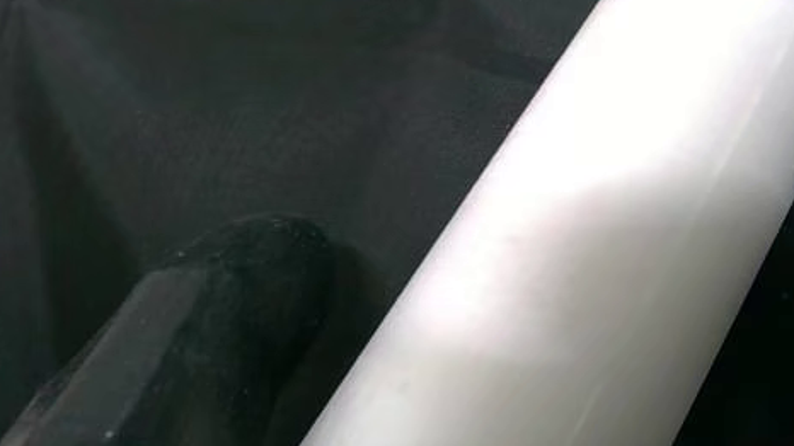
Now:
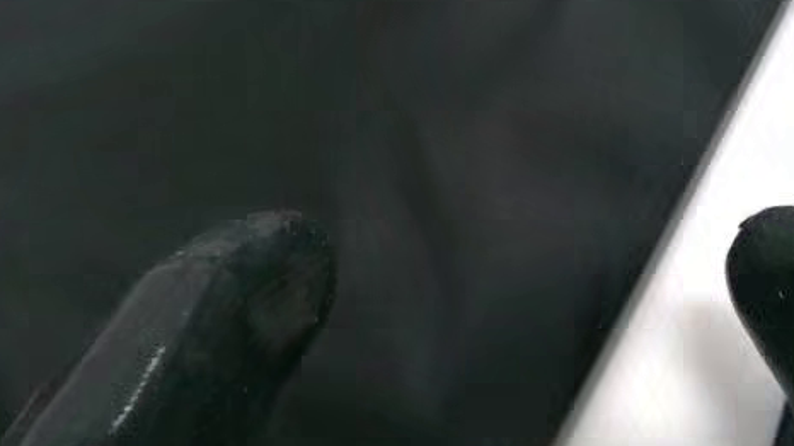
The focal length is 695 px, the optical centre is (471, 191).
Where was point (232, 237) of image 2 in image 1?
on the gripper
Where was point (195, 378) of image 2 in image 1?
on the gripper
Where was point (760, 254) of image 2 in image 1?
on the gripper
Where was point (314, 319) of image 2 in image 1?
on the gripper
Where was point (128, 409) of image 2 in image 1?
on the gripper
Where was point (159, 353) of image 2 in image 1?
on the gripper
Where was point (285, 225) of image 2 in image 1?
on the gripper
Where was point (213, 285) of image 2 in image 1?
on the gripper
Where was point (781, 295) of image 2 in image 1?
on the gripper
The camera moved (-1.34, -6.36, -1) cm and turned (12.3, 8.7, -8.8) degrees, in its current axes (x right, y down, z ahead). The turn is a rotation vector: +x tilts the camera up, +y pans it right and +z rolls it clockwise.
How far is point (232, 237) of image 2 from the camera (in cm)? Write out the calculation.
Match in image 1: it moves with the camera, so can't triangulate
Depth ~ 8.3 cm
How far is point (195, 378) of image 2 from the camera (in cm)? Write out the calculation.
Match in image 1: it moves with the camera, so can't triangulate
Depth ~ 6.2 cm
